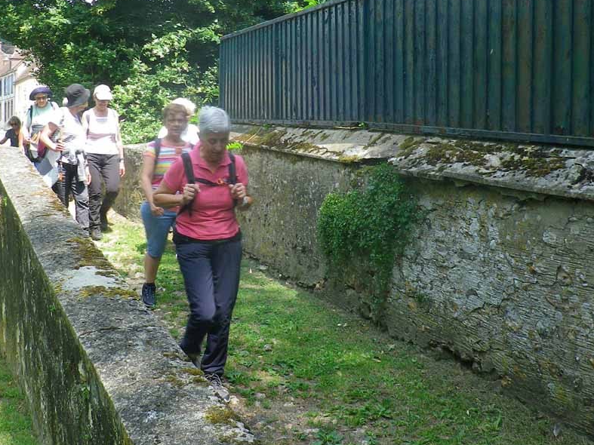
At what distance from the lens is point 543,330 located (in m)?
4.53

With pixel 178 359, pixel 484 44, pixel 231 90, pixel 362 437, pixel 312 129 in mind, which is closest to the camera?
pixel 178 359

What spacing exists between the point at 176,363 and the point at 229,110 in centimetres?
893

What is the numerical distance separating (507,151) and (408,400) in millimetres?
1715

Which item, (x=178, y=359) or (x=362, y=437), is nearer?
(x=178, y=359)

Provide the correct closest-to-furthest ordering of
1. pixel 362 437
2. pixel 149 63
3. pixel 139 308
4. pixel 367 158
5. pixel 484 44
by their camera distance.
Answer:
pixel 139 308 → pixel 362 437 → pixel 484 44 → pixel 367 158 → pixel 149 63

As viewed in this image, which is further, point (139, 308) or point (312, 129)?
point (312, 129)

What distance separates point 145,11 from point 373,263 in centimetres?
1182

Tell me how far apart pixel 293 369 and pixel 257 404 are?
0.61m

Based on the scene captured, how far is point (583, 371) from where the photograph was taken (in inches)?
168

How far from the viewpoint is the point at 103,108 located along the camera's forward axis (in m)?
8.38

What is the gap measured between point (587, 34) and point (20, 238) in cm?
382

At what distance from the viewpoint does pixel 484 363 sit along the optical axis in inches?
199

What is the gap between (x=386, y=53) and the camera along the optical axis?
668cm

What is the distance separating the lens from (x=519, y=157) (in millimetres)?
4858

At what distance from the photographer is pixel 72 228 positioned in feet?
16.3

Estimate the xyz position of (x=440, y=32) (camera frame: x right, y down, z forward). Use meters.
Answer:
(1.10, -1.47, 5.85)

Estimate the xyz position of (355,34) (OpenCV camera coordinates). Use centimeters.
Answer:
(55, -179, 722)

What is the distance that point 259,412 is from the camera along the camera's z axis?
4.73 metres

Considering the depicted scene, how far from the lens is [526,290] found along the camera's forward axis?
15.2 feet

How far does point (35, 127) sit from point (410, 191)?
512 centimetres

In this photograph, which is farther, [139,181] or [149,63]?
[149,63]

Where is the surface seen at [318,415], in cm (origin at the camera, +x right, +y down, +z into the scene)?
(13, 116, 472)
